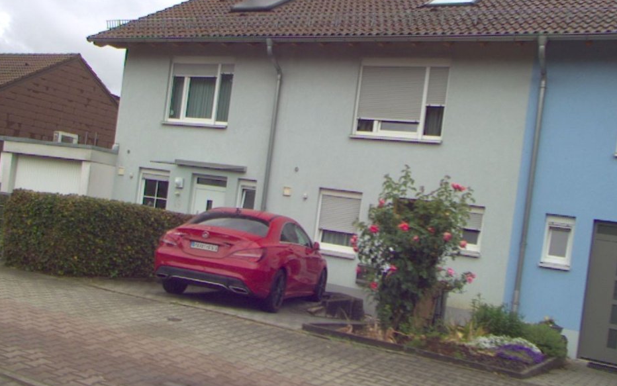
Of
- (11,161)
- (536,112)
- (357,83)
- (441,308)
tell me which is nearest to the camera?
(441,308)

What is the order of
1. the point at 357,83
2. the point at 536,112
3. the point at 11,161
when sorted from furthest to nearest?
the point at 11,161 > the point at 357,83 > the point at 536,112

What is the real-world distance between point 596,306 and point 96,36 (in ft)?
41.9

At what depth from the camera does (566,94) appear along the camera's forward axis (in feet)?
39.2

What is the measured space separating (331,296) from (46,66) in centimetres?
1693

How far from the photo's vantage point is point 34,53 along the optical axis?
1049 inches

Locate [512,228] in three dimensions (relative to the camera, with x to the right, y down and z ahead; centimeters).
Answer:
(378, 63, 1220)

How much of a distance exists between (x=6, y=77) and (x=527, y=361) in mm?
21315

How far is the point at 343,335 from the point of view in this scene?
23.9ft

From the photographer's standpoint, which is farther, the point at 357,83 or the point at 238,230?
the point at 357,83

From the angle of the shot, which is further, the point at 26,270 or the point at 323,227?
the point at 323,227

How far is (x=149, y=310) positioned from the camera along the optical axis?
740 centimetres

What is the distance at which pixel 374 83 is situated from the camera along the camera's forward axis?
45.2 ft

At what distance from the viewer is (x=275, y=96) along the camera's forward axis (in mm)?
14745

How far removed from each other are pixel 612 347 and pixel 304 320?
19.9 ft

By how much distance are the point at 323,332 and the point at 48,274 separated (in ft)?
14.2

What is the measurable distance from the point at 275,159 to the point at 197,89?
317cm

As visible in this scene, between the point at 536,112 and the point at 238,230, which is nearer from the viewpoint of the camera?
the point at 238,230

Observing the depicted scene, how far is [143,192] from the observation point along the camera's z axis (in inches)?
650

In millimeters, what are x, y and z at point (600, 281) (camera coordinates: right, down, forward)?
(5113, 1502, 11579)

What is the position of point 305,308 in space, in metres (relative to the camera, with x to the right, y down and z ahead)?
(-0.06, 1.86, 10.83)

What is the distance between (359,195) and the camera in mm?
13734

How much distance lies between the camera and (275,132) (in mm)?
14542
